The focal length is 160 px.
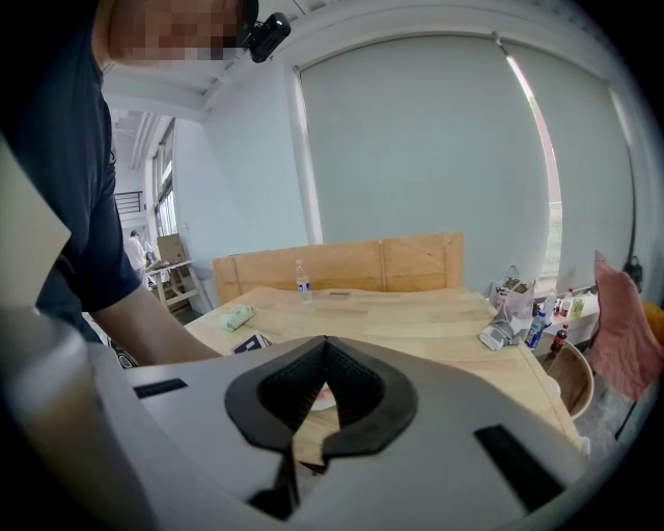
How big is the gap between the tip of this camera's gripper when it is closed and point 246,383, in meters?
0.062

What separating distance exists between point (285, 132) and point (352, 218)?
770mm

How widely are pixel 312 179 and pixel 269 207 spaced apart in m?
0.376

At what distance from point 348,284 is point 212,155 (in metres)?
1.868

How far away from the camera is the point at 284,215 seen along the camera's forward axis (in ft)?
3.378

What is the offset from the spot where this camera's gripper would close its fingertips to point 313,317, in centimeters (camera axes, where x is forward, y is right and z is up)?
(54.5, -7.1, -18.6)

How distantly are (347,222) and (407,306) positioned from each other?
67.7 centimetres

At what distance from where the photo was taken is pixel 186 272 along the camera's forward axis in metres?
1.692

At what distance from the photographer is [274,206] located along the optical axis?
1.049 m

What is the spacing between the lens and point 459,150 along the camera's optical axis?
695 millimetres

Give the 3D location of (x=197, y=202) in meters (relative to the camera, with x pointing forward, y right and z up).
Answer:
(1.474, -1.607, 0.716)

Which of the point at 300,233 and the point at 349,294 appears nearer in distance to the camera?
the point at 349,294

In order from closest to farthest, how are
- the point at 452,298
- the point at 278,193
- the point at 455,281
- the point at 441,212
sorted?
1. the point at 452,298
2. the point at 455,281
3. the point at 441,212
4. the point at 278,193

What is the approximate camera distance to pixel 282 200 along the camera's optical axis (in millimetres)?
1011

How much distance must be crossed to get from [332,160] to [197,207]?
5.576ft

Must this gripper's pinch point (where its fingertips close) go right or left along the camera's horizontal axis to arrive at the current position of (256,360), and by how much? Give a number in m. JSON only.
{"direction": "left", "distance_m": 0.033}

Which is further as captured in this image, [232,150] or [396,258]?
[232,150]

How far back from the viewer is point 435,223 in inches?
34.42

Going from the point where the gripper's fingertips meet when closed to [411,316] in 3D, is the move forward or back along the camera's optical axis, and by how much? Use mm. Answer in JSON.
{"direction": "forward", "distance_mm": 438}

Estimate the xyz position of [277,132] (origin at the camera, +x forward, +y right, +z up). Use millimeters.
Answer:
(899, -388, 932)

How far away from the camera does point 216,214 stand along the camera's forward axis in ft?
4.428

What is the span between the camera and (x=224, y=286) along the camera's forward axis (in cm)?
140.7

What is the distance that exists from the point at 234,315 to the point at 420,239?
3.126 ft

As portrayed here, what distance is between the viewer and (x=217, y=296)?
150.9 centimetres

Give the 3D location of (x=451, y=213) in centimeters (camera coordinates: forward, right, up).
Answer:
(82.4, 75.4, 31.1)

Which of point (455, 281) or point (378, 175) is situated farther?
point (378, 175)

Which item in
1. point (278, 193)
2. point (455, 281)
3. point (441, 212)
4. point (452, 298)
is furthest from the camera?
point (278, 193)
